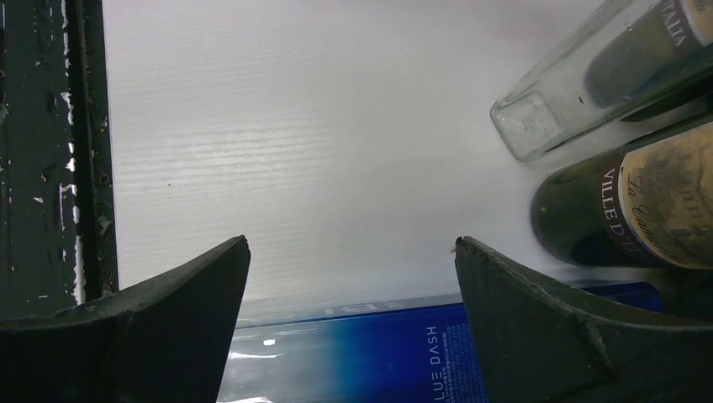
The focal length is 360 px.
**Who's closer to the camera, the point at [82, 94] or the point at [615, 75]? Tell me briefly.**
Closer: the point at [615, 75]

**The point at [563, 223] — depth? Tell me briefly.**
23.2 cm from the camera.

**How far from the camera would you say the point at [298, 262] is? Tell me briefly.**
Estimated at 24.7 cm.

**Please determine how far apart the point at [298, 262] and the point at [82, 94] are. Tell me briefly.**
Around 19.1 cm, point to point.

